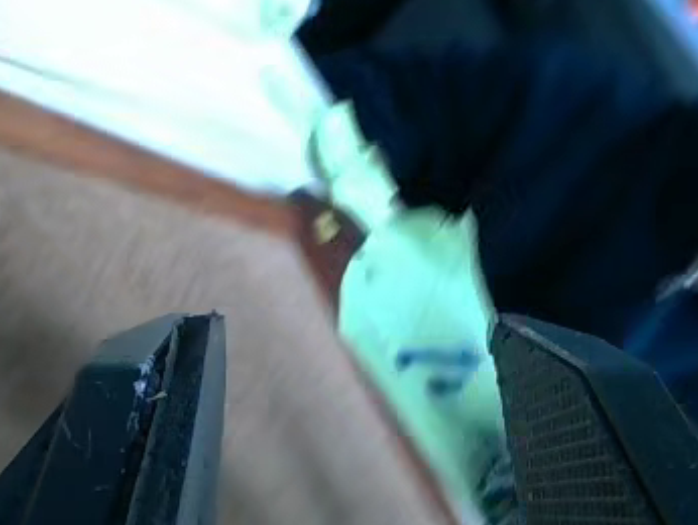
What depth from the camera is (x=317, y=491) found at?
0.775 feet

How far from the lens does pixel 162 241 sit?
9.55 inches

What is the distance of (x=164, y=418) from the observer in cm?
7.1

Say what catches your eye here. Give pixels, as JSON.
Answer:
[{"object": "note", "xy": [420, 318]}]

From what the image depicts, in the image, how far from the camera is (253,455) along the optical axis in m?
0.216

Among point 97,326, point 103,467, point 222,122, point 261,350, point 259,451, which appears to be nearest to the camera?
point 103,467

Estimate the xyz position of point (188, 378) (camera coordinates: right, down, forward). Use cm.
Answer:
(-1.6, 1.2, 7.8)

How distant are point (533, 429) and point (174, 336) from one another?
0.043 metres

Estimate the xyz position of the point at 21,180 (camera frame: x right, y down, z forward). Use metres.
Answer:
(-0.083, -0.021, 0.192)

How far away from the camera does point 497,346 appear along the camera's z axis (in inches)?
4.29

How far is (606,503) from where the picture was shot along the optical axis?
72mm

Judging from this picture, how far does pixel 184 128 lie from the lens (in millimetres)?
333

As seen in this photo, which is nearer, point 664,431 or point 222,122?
point 664,431

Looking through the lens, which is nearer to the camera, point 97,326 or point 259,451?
point 97,326

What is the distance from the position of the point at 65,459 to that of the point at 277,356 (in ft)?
0.664

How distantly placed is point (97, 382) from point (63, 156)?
0.162 m

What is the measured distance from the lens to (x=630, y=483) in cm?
6.9

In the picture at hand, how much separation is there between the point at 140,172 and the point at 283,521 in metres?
0.121
